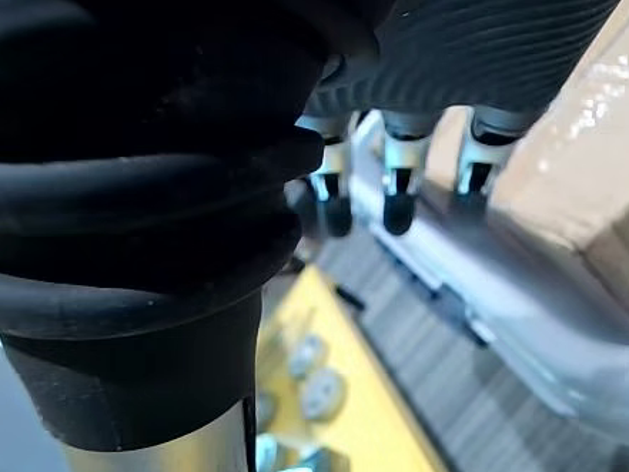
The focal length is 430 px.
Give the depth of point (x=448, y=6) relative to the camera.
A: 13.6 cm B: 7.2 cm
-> B
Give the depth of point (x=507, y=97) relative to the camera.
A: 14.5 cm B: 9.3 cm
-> B
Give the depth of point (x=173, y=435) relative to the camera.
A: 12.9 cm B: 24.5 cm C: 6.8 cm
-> C
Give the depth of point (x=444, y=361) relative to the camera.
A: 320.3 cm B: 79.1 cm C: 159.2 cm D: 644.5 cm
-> B
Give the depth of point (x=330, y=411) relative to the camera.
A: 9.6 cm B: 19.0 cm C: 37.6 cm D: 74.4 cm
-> D
